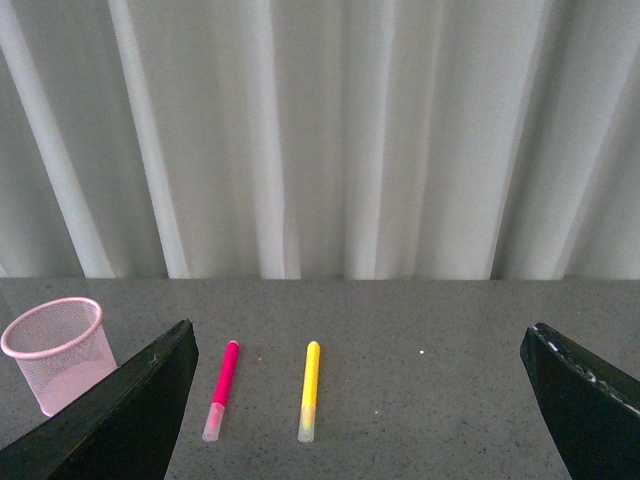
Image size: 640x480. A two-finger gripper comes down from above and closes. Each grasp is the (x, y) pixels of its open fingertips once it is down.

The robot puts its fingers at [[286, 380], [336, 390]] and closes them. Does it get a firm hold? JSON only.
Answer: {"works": true}

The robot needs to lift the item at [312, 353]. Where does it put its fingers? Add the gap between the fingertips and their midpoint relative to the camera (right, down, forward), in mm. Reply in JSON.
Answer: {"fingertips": [[295, 382], [326, 383]], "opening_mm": 35, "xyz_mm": [-10, 159, 456]}

